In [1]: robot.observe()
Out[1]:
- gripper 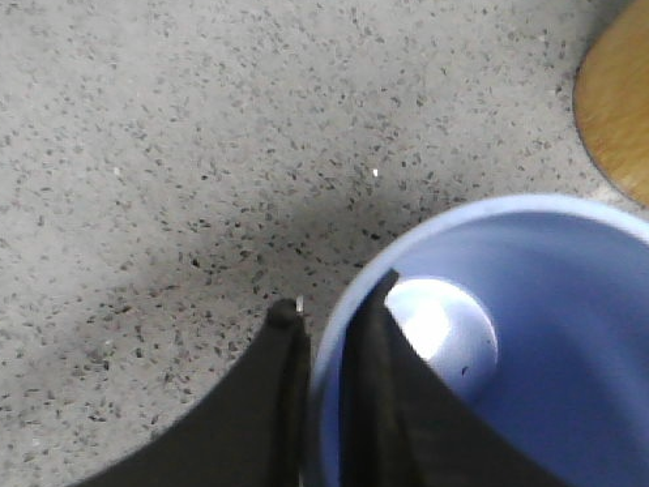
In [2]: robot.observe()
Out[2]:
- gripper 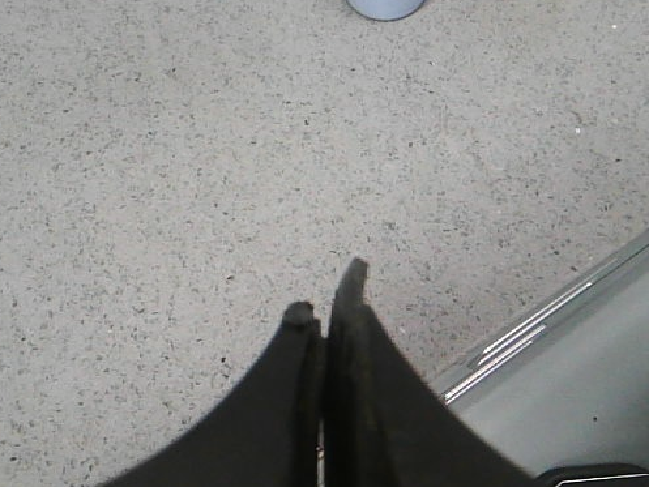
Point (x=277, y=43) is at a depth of 15.6 inches.
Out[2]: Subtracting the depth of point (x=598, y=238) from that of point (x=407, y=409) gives -10.0 inches.
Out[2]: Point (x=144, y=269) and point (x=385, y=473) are 11.3 inches apart.
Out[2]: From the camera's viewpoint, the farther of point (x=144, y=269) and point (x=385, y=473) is point (x=144, y=269).
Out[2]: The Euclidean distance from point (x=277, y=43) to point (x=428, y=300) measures 7.4 inches.
